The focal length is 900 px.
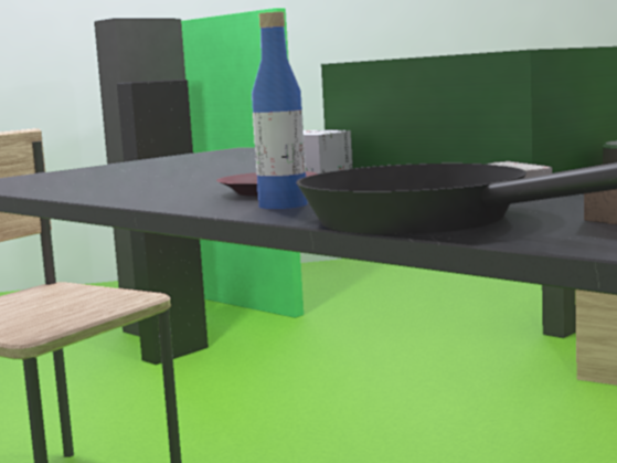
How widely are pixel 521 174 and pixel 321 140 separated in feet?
1.46

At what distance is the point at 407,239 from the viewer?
0.84 m

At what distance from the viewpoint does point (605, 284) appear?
0.70m

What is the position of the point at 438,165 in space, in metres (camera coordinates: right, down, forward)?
(0.153, -0.078, 1.049)

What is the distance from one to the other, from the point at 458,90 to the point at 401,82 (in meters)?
0.10

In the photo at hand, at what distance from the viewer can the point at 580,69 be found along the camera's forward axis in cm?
124.1

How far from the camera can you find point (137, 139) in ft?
9.61

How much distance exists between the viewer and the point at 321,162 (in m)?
1.32

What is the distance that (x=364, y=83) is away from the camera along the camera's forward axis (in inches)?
53.55

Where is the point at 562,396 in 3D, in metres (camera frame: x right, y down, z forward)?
(0.725, 0.470, 2.564)

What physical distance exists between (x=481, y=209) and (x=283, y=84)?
1.027 feet

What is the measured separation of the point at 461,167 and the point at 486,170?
3.5 cm

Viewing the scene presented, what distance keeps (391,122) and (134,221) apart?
1.388 ft

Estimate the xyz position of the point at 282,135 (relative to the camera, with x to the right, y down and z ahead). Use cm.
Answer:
(-3.1, -11.3, 105.8)

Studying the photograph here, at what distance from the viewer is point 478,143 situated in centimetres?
123.0

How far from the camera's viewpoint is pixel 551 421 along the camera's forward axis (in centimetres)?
238.8

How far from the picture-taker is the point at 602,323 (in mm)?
2608

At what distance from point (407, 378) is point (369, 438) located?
18.43 inches
